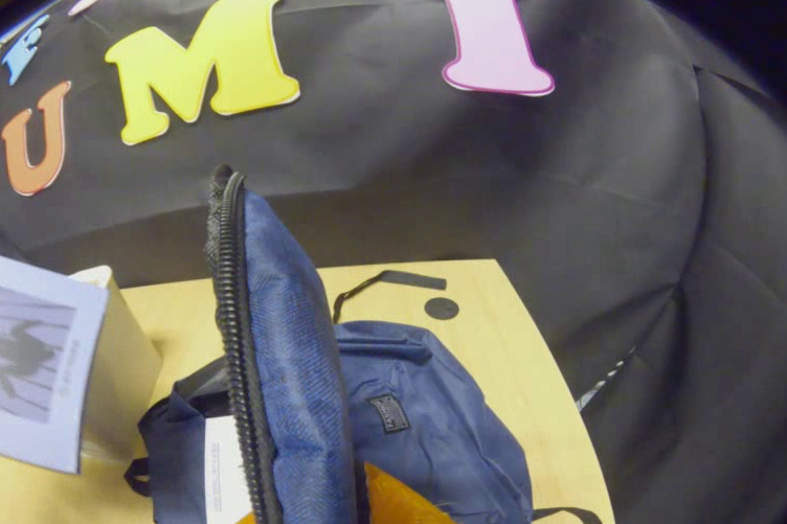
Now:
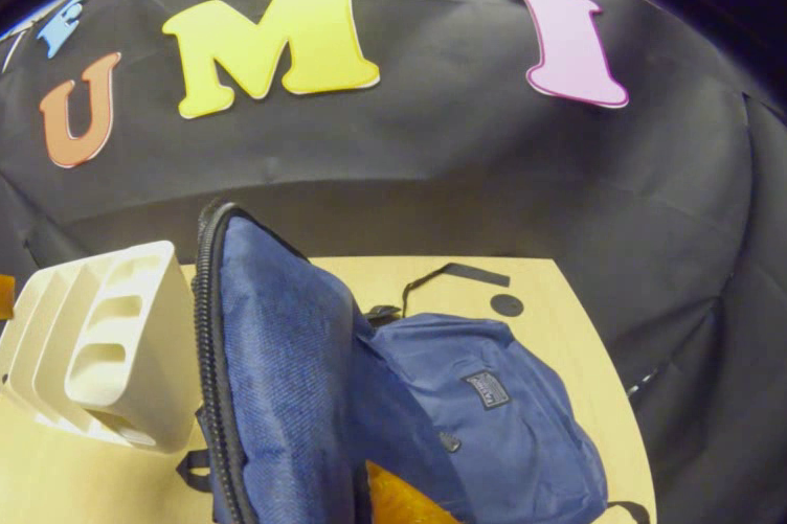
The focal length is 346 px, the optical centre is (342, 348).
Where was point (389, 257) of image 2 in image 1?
[325, 269]
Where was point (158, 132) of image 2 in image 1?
[104, 159]
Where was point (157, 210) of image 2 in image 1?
[105, 236]
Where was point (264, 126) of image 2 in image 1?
[197, 148]
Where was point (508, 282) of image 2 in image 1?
[444, 285]
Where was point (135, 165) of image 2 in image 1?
[86, 192]
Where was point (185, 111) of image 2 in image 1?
[127, 138]
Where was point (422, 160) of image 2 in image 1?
[346, 170]
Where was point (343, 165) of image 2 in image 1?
[271, 181]
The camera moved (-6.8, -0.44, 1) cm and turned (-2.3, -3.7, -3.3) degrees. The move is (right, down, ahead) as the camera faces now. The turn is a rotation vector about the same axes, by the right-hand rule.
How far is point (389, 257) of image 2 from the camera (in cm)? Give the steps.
Match in image 1: (325, 269)
Lens distortion: too large to triangulate
Estimated depth: about 61.7 cm
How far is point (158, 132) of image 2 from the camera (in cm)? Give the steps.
Match in image 1: (104, 159)
Lens distortion: too large to triangulate
Estimated depth: about 46.5 cm
